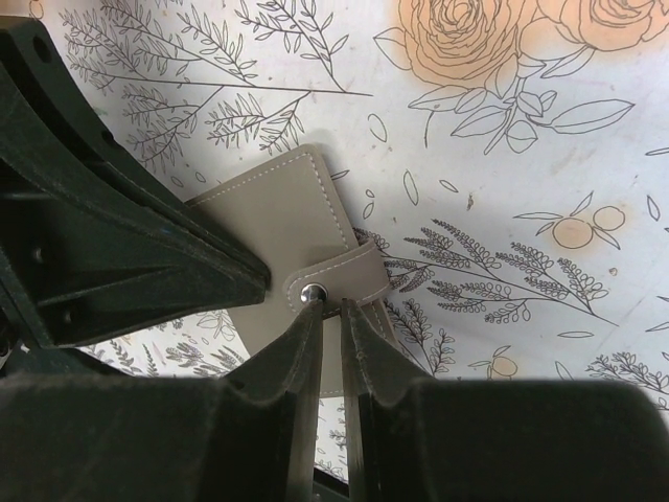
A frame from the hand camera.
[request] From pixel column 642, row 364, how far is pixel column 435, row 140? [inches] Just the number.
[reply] 4.2
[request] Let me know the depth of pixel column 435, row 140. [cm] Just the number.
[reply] 14.1
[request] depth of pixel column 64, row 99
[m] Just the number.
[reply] 0.130
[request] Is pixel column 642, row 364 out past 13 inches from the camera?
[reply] no
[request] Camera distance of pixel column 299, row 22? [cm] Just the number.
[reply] 14.4
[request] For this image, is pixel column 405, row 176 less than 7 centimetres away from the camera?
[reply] no
